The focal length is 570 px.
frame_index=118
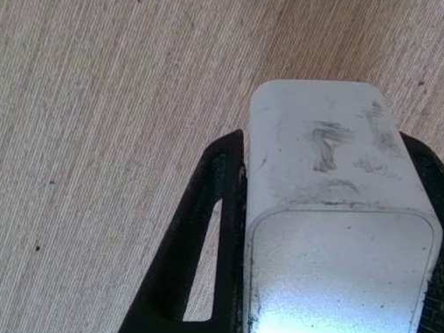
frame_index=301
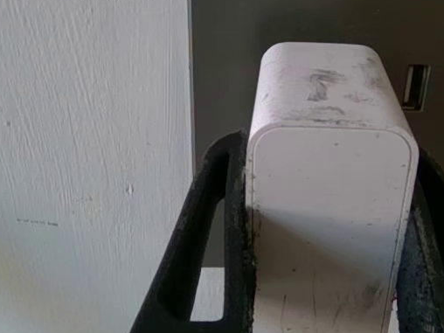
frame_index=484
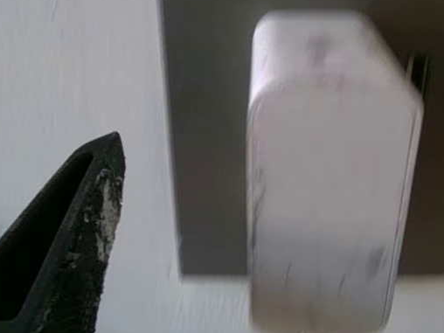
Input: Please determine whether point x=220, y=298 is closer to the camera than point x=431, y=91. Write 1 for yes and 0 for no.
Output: 0
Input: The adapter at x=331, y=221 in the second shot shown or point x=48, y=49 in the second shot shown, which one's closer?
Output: the adapter at x=331, y=221 in the second shot shown
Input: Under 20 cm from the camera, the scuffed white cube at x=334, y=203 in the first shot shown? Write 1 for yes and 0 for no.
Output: 1
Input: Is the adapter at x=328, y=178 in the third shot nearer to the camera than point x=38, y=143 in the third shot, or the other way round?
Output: the adapter at x=328, y=178 in the third shot
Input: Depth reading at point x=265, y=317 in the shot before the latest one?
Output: 11.5 cm
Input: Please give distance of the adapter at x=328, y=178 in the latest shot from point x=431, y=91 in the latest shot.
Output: 5.4 cm
